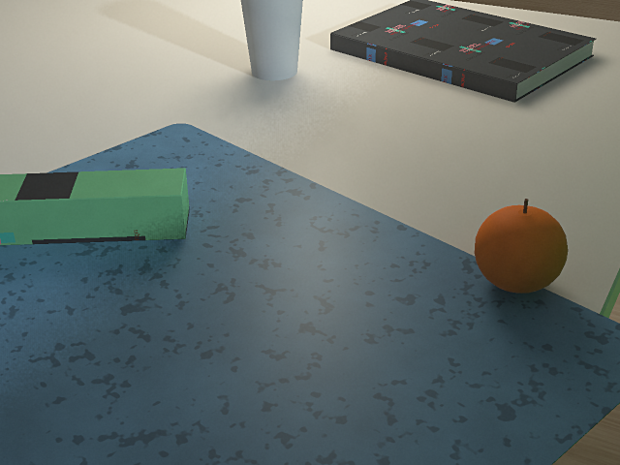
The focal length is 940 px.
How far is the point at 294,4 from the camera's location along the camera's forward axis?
0.956m

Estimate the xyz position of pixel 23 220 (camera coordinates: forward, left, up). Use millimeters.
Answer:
(707, 217, 9)

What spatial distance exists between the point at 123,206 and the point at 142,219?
0.018m

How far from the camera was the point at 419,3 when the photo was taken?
3.759 ft

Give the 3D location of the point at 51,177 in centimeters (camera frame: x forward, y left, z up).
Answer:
(72.9, 20.2, 4.3)

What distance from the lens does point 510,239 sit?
624mm

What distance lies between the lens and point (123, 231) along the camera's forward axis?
716 millimetres

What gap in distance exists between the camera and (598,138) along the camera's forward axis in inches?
34.04

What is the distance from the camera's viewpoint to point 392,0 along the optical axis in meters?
1.222

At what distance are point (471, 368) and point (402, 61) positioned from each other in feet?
1.639

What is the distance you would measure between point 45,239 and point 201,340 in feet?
0.590

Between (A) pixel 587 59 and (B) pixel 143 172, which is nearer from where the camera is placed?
(B) pixel 143 172

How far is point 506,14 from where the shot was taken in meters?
1.166

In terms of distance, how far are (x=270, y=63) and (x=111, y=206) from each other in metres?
0.339

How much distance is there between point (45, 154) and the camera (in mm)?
855

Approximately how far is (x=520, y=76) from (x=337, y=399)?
495mm

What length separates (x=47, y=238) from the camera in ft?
2.351

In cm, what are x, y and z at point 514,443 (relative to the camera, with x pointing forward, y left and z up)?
(53.1, -11.5, -11.8)

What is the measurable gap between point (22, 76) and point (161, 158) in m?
0.276
